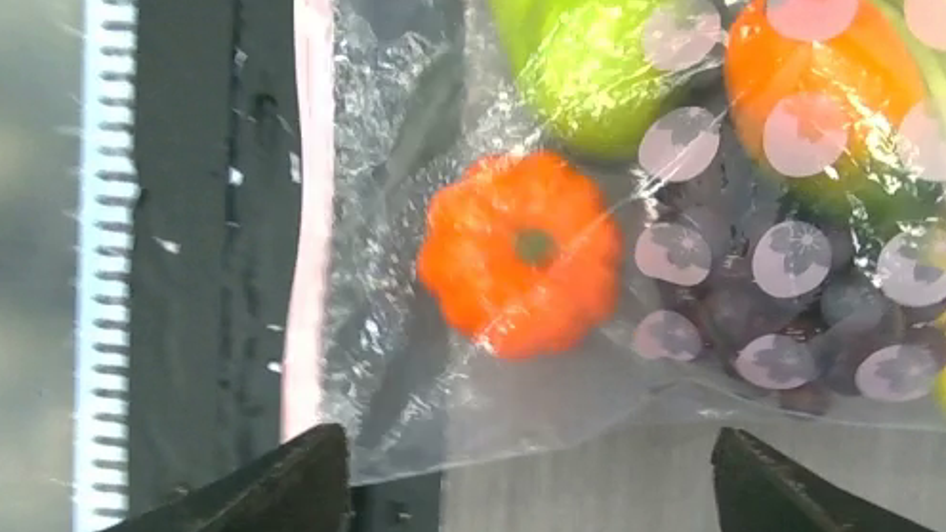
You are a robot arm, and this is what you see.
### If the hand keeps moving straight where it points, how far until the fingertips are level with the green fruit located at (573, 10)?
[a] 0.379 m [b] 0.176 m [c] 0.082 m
[b] 0.176 m

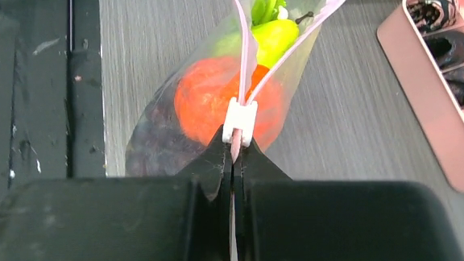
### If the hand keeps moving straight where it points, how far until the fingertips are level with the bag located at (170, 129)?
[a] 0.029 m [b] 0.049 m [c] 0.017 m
[b] 0.049 m

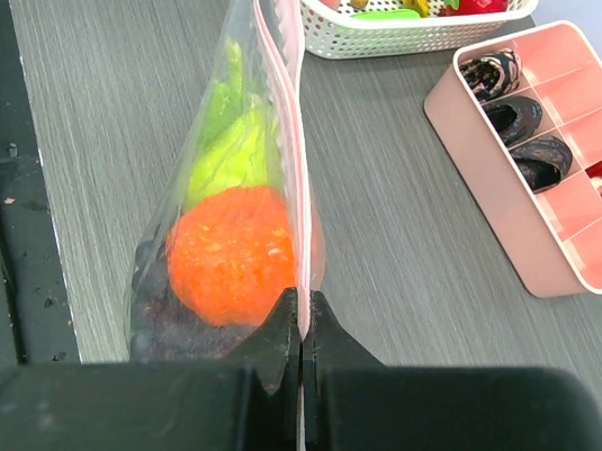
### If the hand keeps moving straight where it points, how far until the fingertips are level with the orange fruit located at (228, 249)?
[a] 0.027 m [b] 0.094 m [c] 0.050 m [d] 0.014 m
[c] 0.050 m

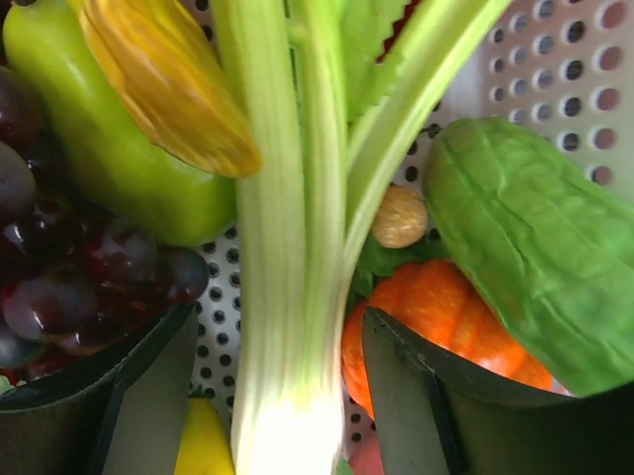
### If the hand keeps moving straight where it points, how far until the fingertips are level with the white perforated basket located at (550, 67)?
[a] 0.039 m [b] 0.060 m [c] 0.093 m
[b] 0.060 m

